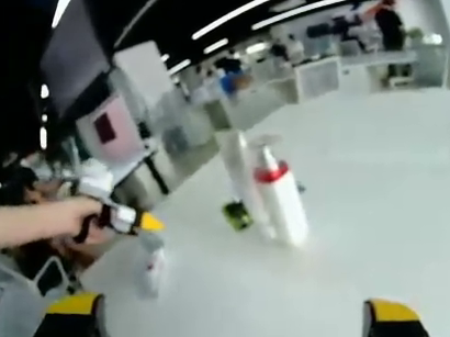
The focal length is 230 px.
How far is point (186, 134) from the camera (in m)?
4.106
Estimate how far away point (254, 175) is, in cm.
30.4
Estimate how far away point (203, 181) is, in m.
0.698
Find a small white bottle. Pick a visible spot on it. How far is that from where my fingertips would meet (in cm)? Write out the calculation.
Where the fingertips would meet: pixel (253, 288), depth: about 12.8 cm
Small white bottle: pixel (277, 184), depth: about 28.4 cm
Forward = object depth - fingertip depth = 28.4 - 12.8 = 15.6 cm
Right of the fingertips: about 4.2 cm
Down from the fingertips: about -6.6 cm
Straight-line distance = sqrt(forward^2 + right^2 + down^2) = sqrt(15.6^2 + 4.2^2 + (-6.6)^2) = 17.5 cm
